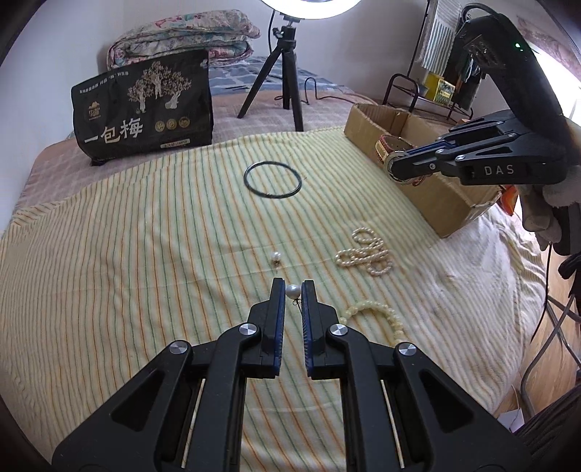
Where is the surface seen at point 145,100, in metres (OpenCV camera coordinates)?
(-0.205, -0.180, 0.226)

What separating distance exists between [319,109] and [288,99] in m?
0.08

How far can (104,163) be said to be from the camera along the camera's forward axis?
253 mm

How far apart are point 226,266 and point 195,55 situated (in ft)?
0.89

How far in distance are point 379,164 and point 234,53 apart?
1.00m

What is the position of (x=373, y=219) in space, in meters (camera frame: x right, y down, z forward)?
(0.093, -0.010, 0.243)

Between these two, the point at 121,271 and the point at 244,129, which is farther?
the point at 244,129

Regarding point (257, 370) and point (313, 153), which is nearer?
point (257, 370)

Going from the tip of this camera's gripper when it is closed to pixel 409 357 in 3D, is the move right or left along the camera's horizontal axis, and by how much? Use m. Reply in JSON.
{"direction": "right", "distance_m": 0.039}

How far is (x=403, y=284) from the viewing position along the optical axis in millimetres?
192

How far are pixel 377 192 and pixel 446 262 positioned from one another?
12.6cm

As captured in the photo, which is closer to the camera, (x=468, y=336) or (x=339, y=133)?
(x=468, y=336)

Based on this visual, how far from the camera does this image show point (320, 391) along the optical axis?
12.6cm

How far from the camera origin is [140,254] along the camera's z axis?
172mm

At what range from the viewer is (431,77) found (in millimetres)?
1460

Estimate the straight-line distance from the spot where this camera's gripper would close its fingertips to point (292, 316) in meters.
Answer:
0.05

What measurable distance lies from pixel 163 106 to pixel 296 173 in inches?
8.48

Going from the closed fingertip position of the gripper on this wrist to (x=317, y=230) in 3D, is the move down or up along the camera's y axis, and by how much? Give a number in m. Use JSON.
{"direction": "up", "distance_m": 0.033}

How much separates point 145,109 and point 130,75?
0.06 meters

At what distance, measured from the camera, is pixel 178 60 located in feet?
0.67

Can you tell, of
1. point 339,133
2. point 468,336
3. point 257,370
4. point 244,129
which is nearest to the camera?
point 257,370

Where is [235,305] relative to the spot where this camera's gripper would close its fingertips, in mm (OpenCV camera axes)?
(-43, 24, 30)

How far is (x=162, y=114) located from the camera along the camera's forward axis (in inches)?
9.76

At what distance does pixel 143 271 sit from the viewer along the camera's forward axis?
16.3 centimetres

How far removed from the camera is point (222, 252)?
18.9 centimetres

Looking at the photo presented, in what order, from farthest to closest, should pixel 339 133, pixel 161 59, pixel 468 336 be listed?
pixel 339 133, pixel 161 59, pixel 468 336

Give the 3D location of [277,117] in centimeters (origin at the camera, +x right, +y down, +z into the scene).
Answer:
(-2.7, -21.4, 39.5)
